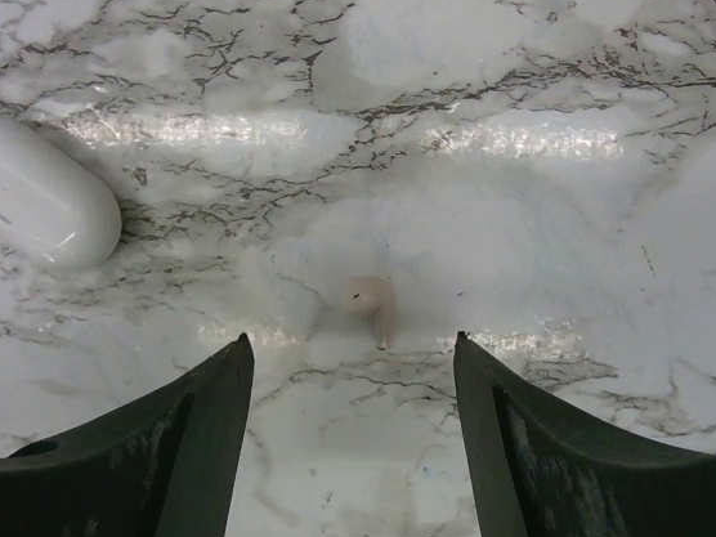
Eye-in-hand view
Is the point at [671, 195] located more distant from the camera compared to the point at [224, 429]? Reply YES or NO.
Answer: YES
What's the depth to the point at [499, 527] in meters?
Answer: 0.098 m
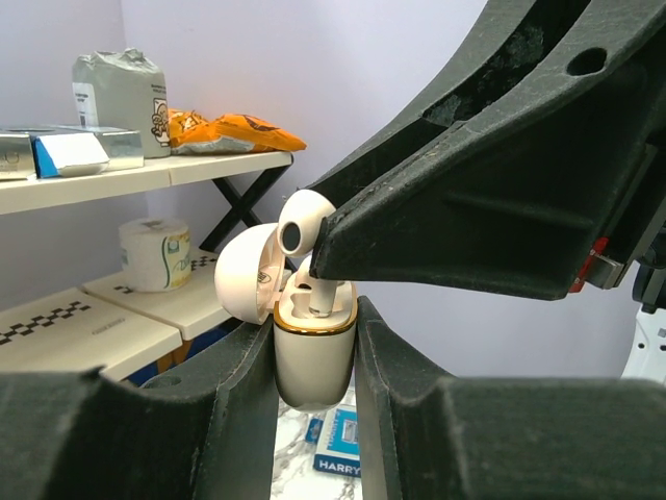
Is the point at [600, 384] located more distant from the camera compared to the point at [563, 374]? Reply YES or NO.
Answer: NO
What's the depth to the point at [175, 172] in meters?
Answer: 0.457 m
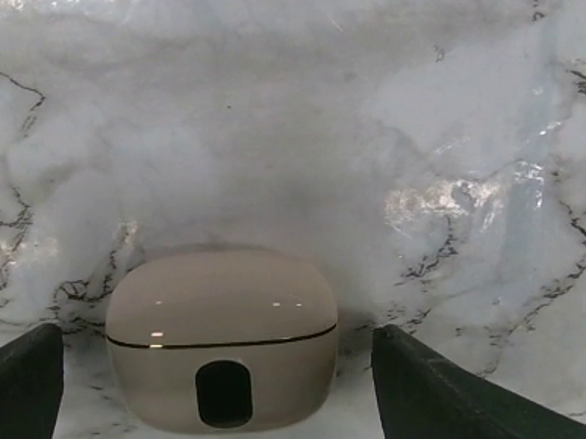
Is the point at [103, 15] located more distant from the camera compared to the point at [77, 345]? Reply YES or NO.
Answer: NO
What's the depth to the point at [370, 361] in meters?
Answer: 0.158 m
